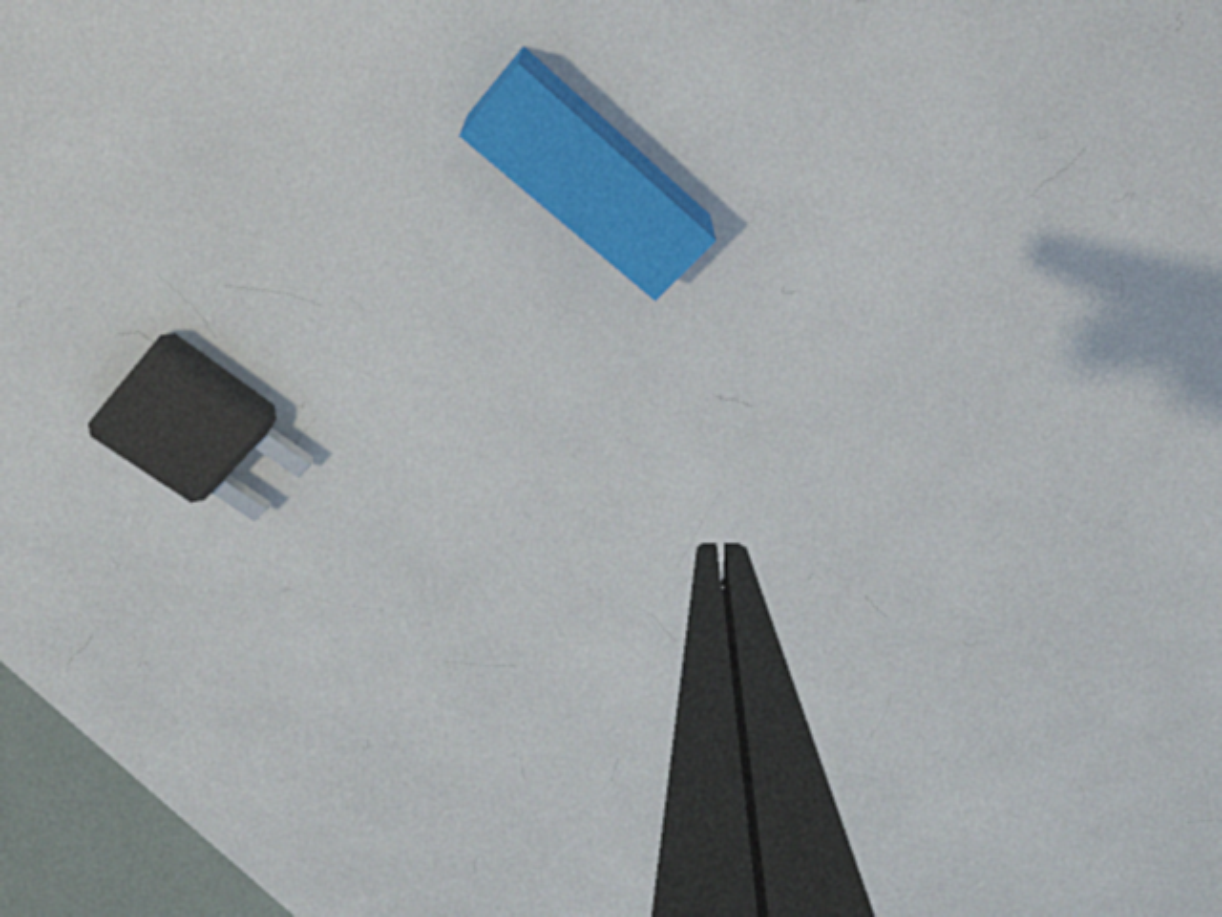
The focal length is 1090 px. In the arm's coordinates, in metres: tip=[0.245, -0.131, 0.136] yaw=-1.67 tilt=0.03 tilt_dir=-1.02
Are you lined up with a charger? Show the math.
Charger: at (193, 426)
Where the gripper would land: (659, 148)
Error right in the image ≈ -0.129 m
Error up in the image ≈ -0.072 m
Image right, in the arm's axes = (cos(yaw), sin(yaw)) = (cos(-1.67), sin(-1.67)) = (-0.099, -0.995)
Image up, in the arm's axes = (-sin(yaw), cos(yaw)) = (0.995, -0.099)
Move = error right × image right + error up × image up = -0.129 × (-0.099, -0.995) + (-0.072) × (0.995, -0.099) = (-0.059, 0.135) m
New position = tip + move = (0.245, -0.131) + (-0.059, 0.135) = (0.186, 0.004) m
Length of the move = √((-0.059)² + 0.135²) = 0.147 m
Lined up (within 0.02 m)? 0.147 ≥ 0.02, so no
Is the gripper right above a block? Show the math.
Block: at (589, 174)
Where the gripper would land: (659, 148)
Error right in the image ≈ -0.018 m
Error up in the image ≈ -0.001 m
Image right, in the arm's axes = (cos(yaw), sin(yaw)) = (cos(-1.67), sin(-1.67)) = (-0.099, -0.995)
Image up, in the arm's axes = (-sin(yaw), cos(yaw)) = (0.995, -0.099)
Move = error right × image right + error up × image up = -0.018 × (-0.099, -0.995) + (-0.001) × (0.995, -0.099) = (0.001, 0.018) m
New position = tip + move = (0.245, -0.131) + (0.001, 0.018) = (0.246, -0.113) m
Length of the move = √(0.001² + 0.018²) = 0.018 m
Lined up (within 0.02 m)? 0.018 < 0.02, so yes
